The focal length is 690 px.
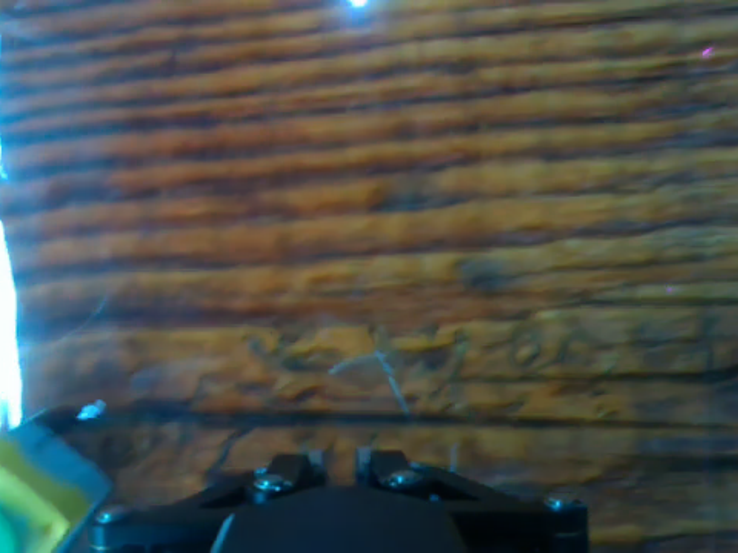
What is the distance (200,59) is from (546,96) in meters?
0.203

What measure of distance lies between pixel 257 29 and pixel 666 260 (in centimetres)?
27.2

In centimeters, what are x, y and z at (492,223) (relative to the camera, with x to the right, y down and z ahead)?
(7.2, -3.1, 40.7)

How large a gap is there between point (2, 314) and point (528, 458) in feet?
1.072

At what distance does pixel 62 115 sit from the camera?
0.411 m

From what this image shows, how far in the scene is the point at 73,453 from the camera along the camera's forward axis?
410 mm

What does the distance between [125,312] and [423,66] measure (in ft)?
0.752

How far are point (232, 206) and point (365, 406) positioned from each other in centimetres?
14.3

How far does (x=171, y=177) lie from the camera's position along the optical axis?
411 millimetres

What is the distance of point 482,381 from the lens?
412mm

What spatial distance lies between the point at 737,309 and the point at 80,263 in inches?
15.16

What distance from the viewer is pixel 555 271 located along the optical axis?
407mm

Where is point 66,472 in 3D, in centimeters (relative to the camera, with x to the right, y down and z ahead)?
(-17.0, 11.0, 39.0)

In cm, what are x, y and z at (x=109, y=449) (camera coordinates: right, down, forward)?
(-15.7, 10.5, 41.9)

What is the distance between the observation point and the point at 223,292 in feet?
1.357

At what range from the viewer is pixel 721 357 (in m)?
0.407

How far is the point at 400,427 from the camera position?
41.4 cm

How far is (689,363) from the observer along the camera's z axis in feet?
1.338
